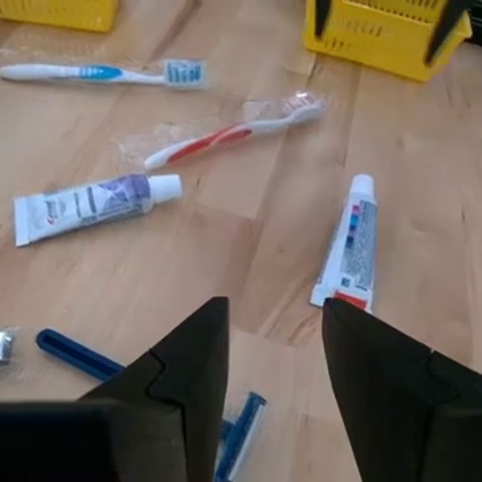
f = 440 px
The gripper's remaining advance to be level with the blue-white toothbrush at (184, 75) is 0.276 meters.
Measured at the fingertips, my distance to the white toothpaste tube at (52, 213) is 0.191 meters.
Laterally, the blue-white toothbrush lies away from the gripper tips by 0.056 meters left.
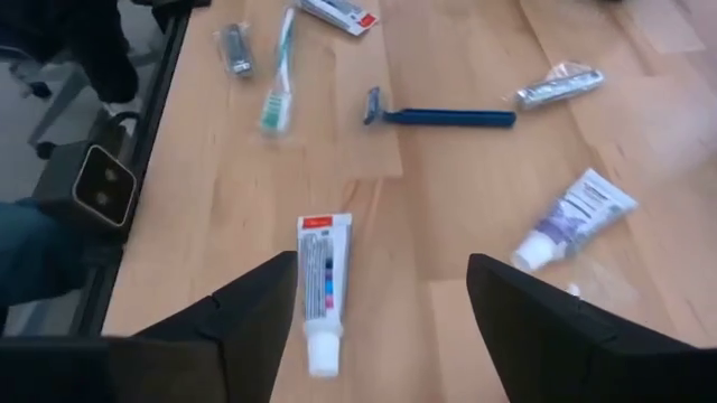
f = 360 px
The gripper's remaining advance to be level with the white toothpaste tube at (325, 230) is 0.119 meters.
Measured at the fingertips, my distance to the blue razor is 0.193 meters.
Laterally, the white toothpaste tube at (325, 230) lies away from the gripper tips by 0.030 meters left.
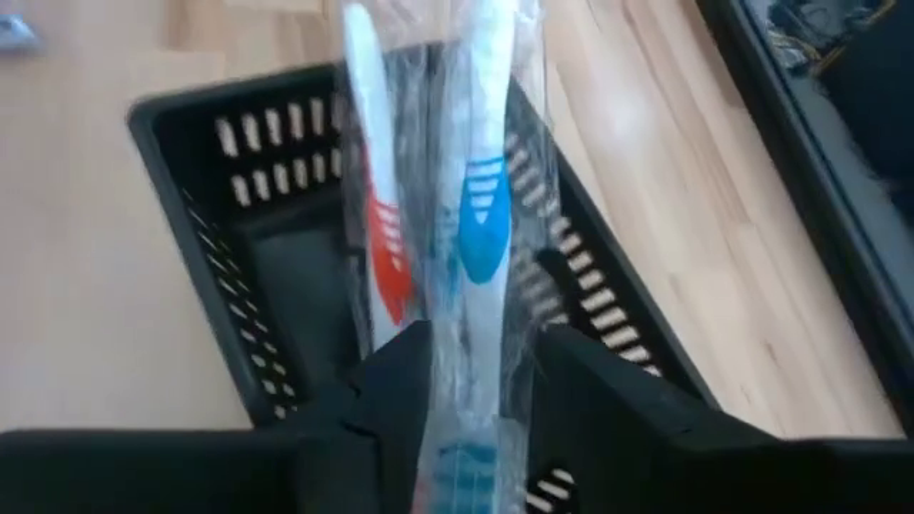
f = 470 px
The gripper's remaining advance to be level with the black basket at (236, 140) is 0.040 meters.
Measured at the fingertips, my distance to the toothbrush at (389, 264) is 0.035 meters.
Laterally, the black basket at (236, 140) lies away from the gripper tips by 0.073 meters left.
